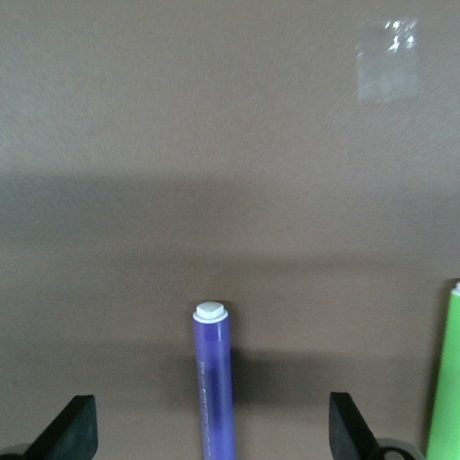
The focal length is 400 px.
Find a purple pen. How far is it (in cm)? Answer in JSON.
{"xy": [210, 318], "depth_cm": 17.5}
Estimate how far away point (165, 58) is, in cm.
16.0
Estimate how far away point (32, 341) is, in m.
0.188
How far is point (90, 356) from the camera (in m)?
0.188
